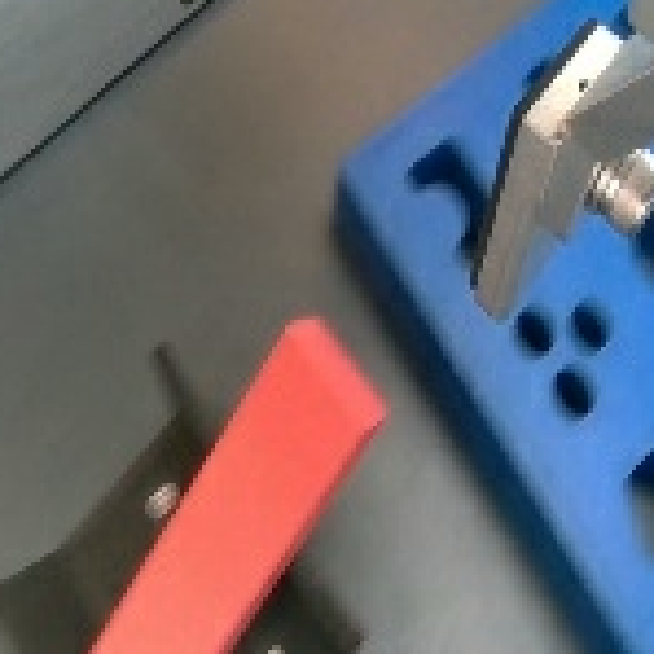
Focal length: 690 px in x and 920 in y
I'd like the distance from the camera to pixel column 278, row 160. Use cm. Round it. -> Roughly 40 centimetres.
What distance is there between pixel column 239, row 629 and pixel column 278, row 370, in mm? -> It comes to 77 millimetres.
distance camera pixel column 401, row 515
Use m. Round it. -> Approximately 0.35 metres.
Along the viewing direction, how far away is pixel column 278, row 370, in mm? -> Around 250 millimetres.
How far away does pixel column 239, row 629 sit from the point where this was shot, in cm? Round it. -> I'd say 27 centimetres.
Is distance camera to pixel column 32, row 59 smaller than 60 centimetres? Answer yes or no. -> Yes
